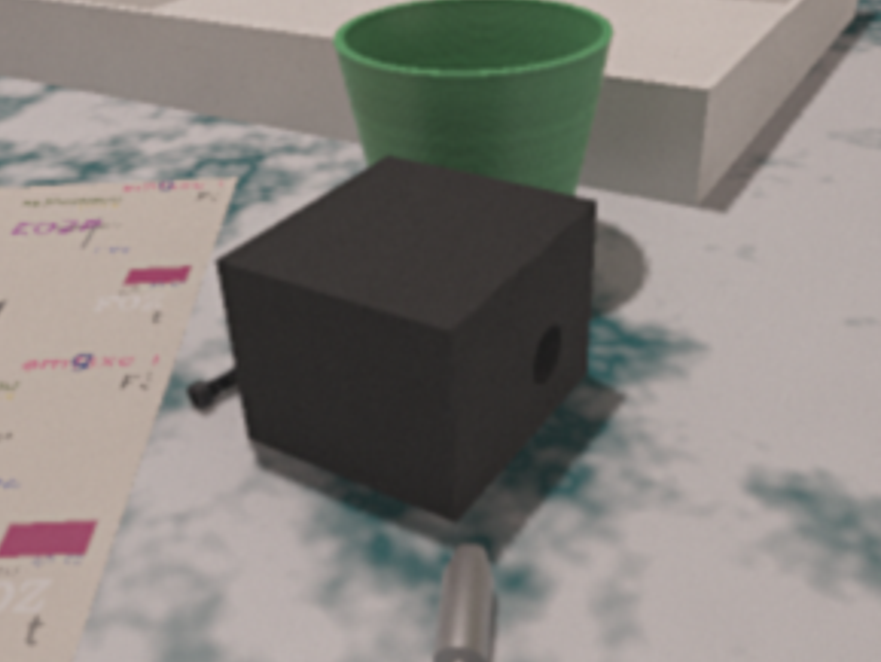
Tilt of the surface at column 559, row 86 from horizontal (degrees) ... 80
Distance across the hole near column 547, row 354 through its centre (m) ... 0.016
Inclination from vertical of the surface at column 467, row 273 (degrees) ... 90
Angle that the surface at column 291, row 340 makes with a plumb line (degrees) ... 0
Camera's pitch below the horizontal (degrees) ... 32
